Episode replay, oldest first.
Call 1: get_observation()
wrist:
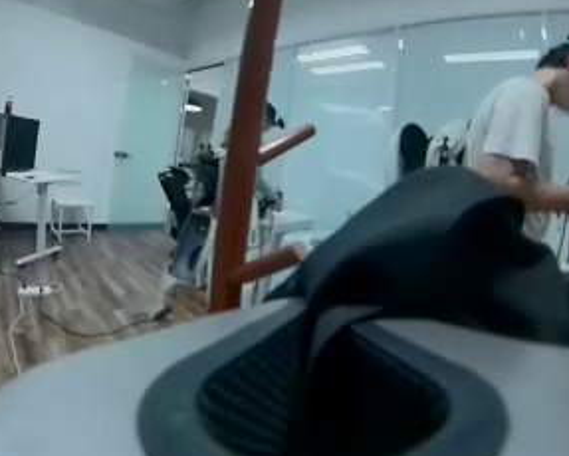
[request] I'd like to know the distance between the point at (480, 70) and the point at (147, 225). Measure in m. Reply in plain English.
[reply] It's about 4.53 m.
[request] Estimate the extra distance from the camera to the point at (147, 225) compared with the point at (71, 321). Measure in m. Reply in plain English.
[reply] Looks like 2.44 m.
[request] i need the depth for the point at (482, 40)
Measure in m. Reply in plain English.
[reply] Approximately 1.71 m.
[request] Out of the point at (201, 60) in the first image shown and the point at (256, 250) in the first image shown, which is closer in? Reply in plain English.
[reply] The point at (256, 250) in the first image shown, by the look of it.
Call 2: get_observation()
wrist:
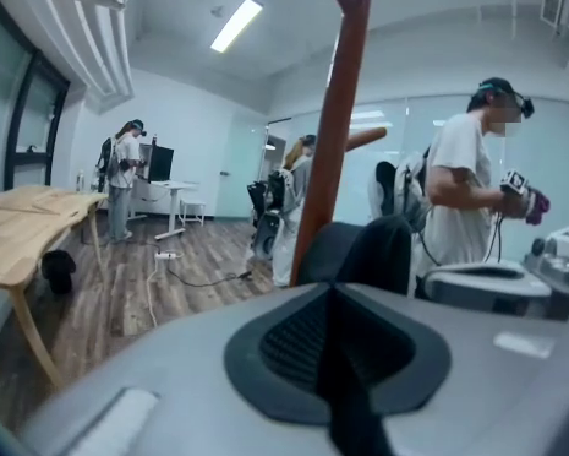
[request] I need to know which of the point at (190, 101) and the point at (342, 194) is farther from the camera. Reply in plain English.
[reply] Looks like the point at (190, 101).
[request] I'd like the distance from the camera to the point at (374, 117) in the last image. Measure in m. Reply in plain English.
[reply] The point at (374, 117) in the last image sits about 2.09 m away.
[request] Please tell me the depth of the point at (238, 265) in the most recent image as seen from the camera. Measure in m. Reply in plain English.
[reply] It's roughly 2.55 m from the lens.
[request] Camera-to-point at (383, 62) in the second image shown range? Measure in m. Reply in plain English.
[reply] Approximately 1.81 m.
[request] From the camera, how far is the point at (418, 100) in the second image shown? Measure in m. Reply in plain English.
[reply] Roughly 1.58 m from the viewpoint.
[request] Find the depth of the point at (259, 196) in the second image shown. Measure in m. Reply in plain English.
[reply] 2.93 m or so.
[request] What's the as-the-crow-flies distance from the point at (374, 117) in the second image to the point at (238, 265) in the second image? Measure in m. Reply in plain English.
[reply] ~2.80 m
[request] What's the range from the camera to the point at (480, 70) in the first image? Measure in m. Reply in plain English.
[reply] 1.76 m.
